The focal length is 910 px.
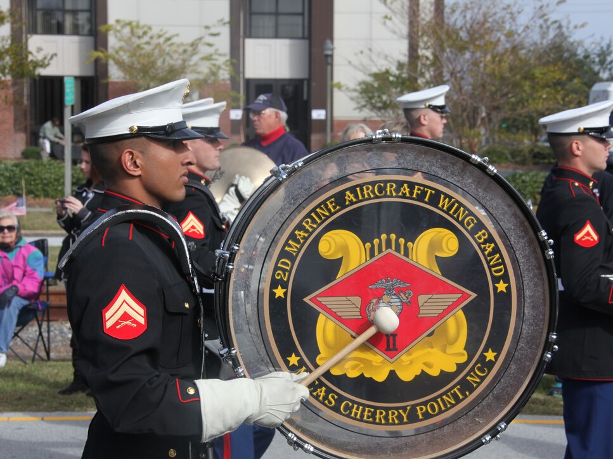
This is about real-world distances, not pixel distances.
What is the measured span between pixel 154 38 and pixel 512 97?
40.9 feet

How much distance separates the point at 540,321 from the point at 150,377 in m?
1.18

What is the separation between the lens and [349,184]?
8.44 ft

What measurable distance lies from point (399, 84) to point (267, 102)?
14.7 metres

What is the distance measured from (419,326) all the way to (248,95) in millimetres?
29312

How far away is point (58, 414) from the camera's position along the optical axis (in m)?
6.06

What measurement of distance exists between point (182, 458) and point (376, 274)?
0.74 meters

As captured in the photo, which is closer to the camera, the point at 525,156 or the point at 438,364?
the point at 438,364

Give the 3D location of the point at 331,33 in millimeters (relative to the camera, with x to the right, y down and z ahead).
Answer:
(814, -6448, 29885)

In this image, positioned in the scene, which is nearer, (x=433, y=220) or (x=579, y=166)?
(x=433, y=220)

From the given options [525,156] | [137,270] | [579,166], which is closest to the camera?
[137,270]

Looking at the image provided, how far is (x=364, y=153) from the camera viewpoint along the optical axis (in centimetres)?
257

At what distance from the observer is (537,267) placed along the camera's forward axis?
2.69 metres

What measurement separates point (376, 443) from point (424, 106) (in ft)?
11.0

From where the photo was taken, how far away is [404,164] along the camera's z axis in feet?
8.49

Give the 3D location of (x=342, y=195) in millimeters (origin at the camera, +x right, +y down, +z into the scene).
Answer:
(103, -95, 2575)

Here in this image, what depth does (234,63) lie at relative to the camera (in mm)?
29506

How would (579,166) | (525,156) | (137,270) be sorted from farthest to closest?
(525,156) > (579,166) > (137,270)

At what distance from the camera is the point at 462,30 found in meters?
19.9

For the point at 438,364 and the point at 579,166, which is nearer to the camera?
the point at 438,364

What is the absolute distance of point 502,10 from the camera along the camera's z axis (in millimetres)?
19714

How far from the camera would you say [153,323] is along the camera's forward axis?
2.30 metres

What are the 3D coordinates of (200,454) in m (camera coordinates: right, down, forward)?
(-0.29, 0.62, 2.51)
